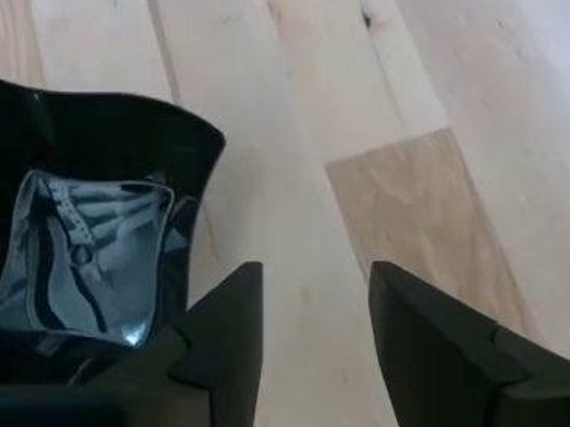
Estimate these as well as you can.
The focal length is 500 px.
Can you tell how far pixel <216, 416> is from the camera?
Pixel <216, 416> sits about 6 cm away.
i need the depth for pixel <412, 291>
Roughly 9 cm.
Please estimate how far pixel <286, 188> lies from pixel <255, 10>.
It's about 7 cm.
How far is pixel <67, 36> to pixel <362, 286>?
Around 14 cm, point to point.
